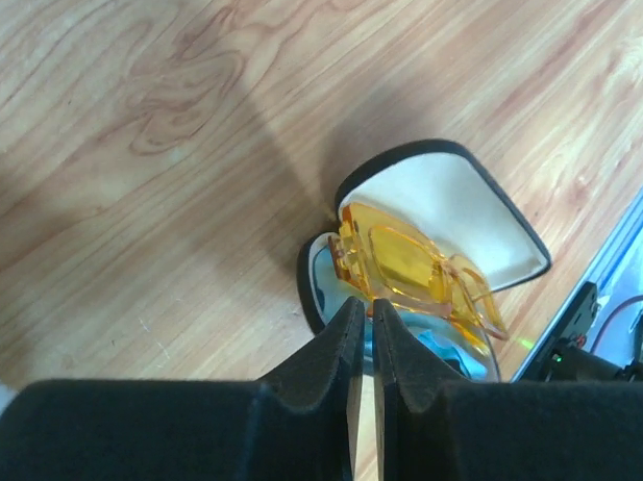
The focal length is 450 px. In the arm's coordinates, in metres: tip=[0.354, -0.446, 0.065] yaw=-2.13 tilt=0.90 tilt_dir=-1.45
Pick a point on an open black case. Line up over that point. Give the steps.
Open black case: pixel (454, 199)
Going straight down, the gripper lands at: (280, 257)
Gap right in the image: about 0.076 m
Gap up in the image: about 0.017 m
Image right, in the arm's axes = (cos(yaw), sin(yaw)) = (cos(-2.13), sin(-2.13)) = (-0.531, -0.848)
Image up, in the arm's axes = (-sin(yaw), cos(yaw)) = (0.848, -0.531)
Move = gap right * image right + gap up * image up = 0.076 * (-0.531, -0.848) + 0.017 * (0.848, -0.531) = (-0.026, -0.073) m
Goal = tip + move = (0.354, -0.446) + (-0.026, -0.073) = (0.328, -0.519) m
Distance to move = sqrt((-0.026)^2 + (-0.073)^2) = 0.077 m
Lined up to begin with (within 0.02 m)? 0.077 >= 0.02, so no
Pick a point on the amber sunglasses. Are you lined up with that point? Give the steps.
Amber sunglasses: pixel (407, 263)
Going straight down, the gripper lands at: (280, 257)
Gap right in the image: about 0.045 m
Gap up in the image: about -0.006 m
Image right, in the arm's axes = (cos(yaw), sin(yaw)) = (cos(-2.13), sin(-2.13)) = (-0.531, -0.848)
Image up, in the arm's axes = (-sin(yaw), cos(yaw)) = (0.848, -0.531)
Move = gap right * image right + gap up * image up = 0.045 * (-0.531, -0.848) + (-0.006) * (0.848, -0.531) = (-0.029, -0.035) m
Goal = tip + move = (0.354, -0.446) + (-0.029, -0.035) = (0.325, -0.481) m
Distance to move = sqrt((-0.029)^2 + (-0.035)^2) = 0.045 m
Lined up (within 0.02 m)? 0.045 >= 0.02, so no
